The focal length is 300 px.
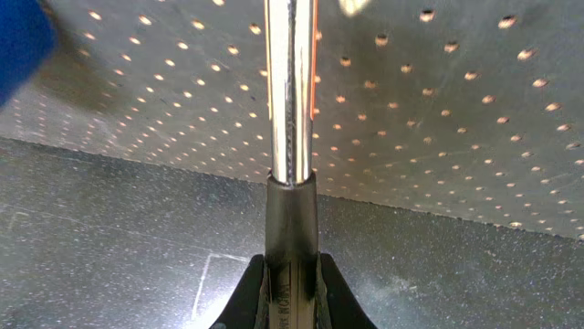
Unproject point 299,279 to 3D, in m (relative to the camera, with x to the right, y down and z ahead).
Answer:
(0.003, 0.033, 0.089)

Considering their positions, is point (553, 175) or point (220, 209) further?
point (220, 209)

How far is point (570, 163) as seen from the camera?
6.22 inches

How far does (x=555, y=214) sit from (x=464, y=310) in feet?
0.330

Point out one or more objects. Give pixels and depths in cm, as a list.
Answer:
- pegboard (474, 120): 14.4 cm

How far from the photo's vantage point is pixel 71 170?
325mm

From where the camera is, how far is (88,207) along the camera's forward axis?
309 millimetres

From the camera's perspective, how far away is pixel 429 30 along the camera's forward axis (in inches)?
4.21

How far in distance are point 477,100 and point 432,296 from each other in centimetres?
18.3

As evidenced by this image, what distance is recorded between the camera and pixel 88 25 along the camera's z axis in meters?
0.146

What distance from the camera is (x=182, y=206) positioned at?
29.7cm

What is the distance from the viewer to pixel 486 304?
0.241 m

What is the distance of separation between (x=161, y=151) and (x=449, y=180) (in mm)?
240

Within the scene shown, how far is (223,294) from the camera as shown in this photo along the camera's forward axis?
26.9 cm

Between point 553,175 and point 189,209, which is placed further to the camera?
point 189,209

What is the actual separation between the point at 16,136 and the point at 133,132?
0.188 meters

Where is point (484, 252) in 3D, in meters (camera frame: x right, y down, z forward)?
(0.165, 0.072, 0.252)

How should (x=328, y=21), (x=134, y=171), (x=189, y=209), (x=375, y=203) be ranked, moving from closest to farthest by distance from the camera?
1. (x=328, y=21)
2. (x=375, y=203)
3. (x=189, y=209)
4. (x=134, y=171)
